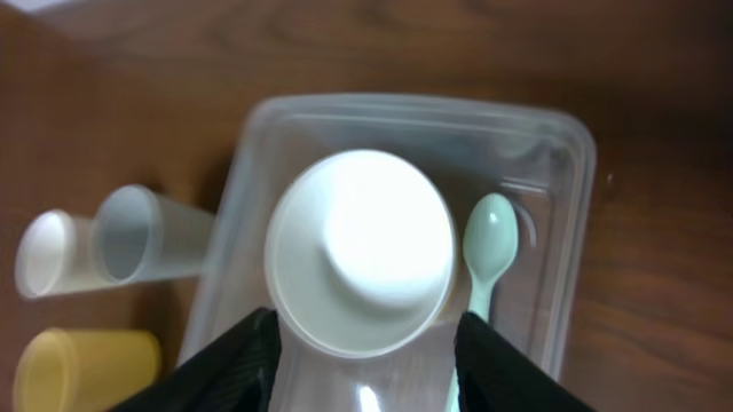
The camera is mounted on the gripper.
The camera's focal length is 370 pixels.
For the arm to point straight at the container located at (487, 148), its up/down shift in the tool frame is 2.6 cm up.
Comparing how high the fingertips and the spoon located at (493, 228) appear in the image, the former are lower.
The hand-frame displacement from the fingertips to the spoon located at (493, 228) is 8.0 cm right, 3.8 cm down and 13.2 cm forward.
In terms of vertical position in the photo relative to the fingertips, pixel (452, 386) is further down.
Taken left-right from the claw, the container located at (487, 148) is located 5.4 cm right.
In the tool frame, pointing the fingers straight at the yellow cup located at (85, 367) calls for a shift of 21.8 cm left and 16.5 cm down.
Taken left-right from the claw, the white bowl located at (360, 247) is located 0.3 cm left.
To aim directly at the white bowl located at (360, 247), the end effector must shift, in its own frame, down.
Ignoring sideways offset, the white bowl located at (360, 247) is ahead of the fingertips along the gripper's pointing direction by 15.0 cm.
